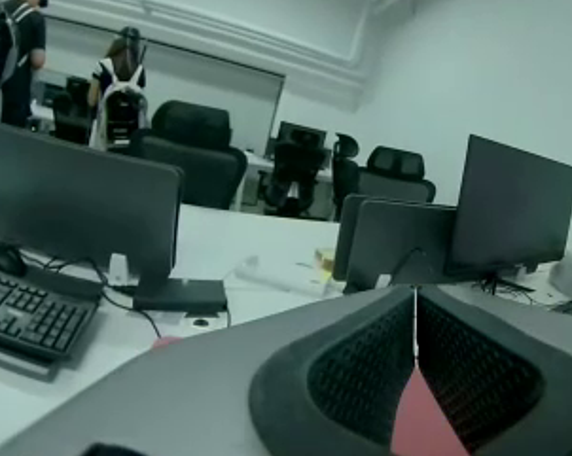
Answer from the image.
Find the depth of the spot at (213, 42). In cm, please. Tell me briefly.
Measured from the camera, the spot at (213, 42) is 302.2 cm away.
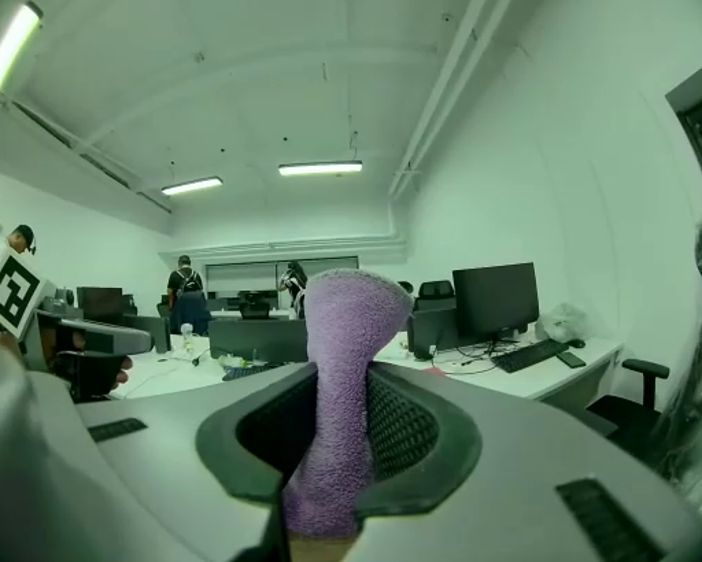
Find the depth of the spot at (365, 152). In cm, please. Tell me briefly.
Measured from the camera, the spot at (365, 152) is 295.4 cm away.
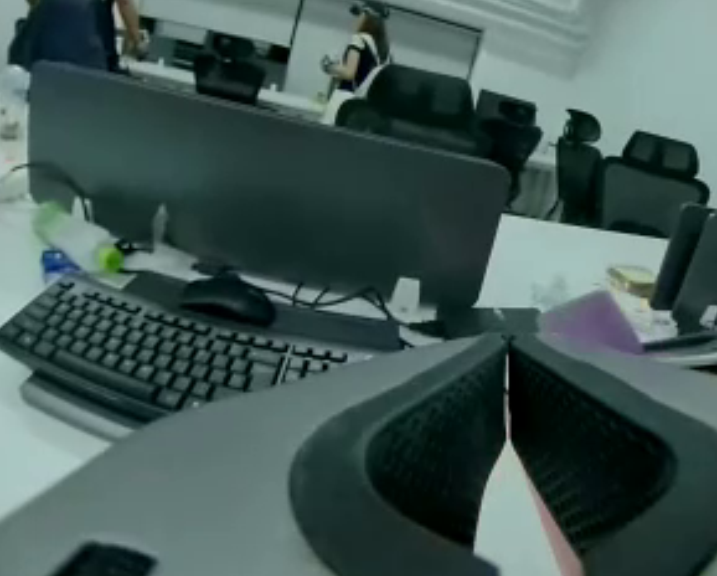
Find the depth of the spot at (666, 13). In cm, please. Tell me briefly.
Measured from the camera, the spot at (666, 13) is 140.2 cm away.
